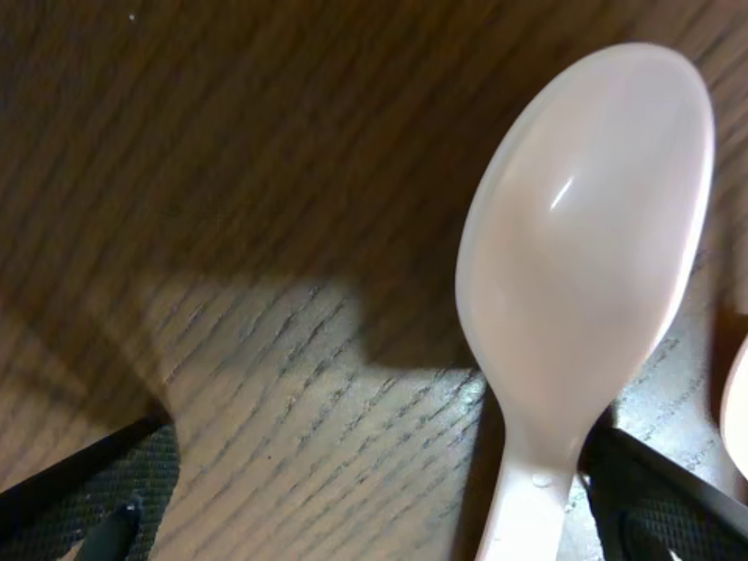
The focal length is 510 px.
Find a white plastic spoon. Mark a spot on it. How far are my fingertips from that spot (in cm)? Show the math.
Where the fingertips would meet: at (377, 464), depth ≈ 9.5 cm
White plastic spoon: at (582, 231), depth ≈ 7.2 cm
Ahead = object depth - fingertip depth = 7.2 - 9.5 = -2.3 cm
Right of the fingertips ≈ 2.9 cm
Down from the fingertips ≈ -4.2 cm
Distance = sqrt(ahead^2 + right^2 + down^2) = sqrt((-2.3)^2 + 2.9^2 + (-4.2)^2) = 5.6 cm
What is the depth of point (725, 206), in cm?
7.4
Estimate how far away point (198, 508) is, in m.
0.102
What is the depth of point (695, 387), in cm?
8.7
